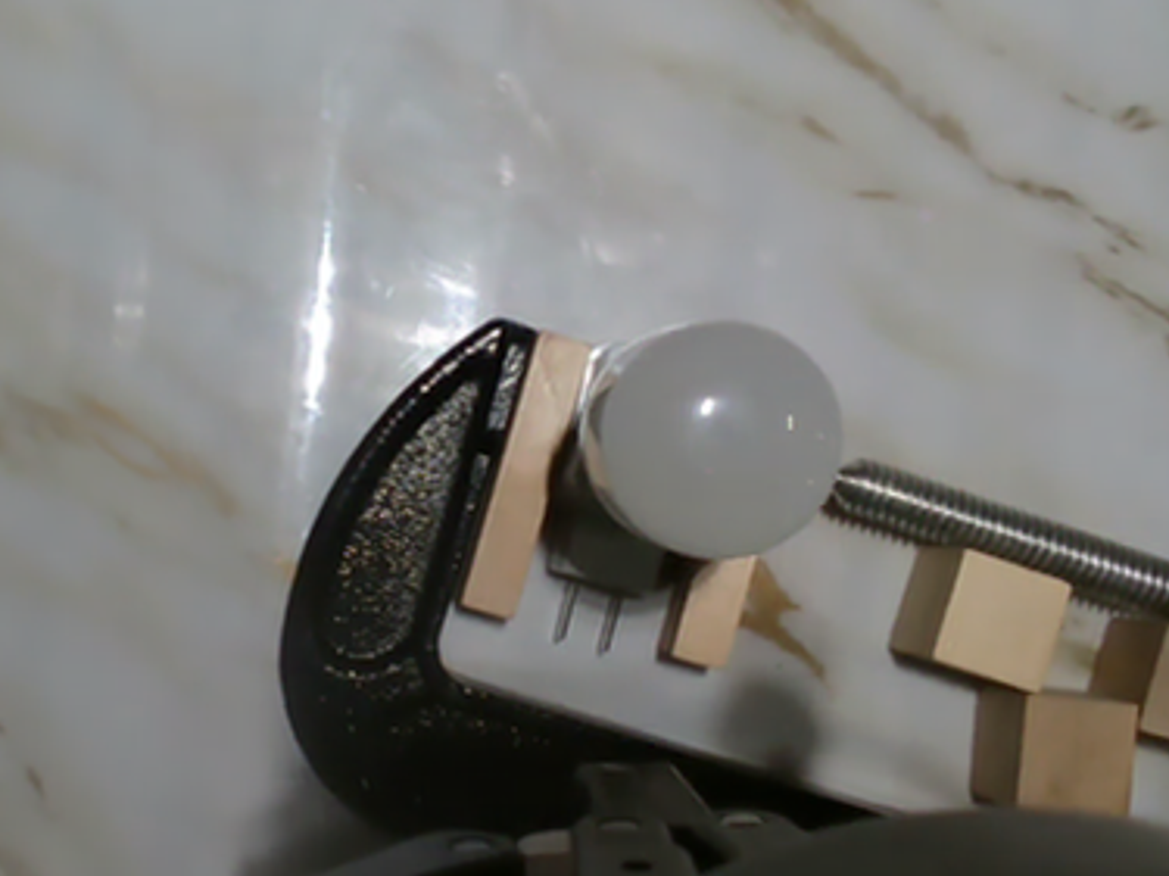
(1) With y growing downward, would a filter keeping objects whose y is greater than the y of the bulb keep the wooden block at (980, 612)?
Options: no | yes
Solution: yes
(2) If the wooden block at (980, 612) is towed to the left on screen, is it being pulled toward the bulb?
Options: no | yes
Solution: yes
(3) Which way should the gripper drift, left or right, to bump into the wooden block at (980, 612)?
Options: left | right
Solution: right
(4) If this photo were rotated 180 degrees, which would then sit nearer the top edge, the bulb or the wooden block at (980, 612)?
Options: the bulb | the wooden block
Solution: the wooden block
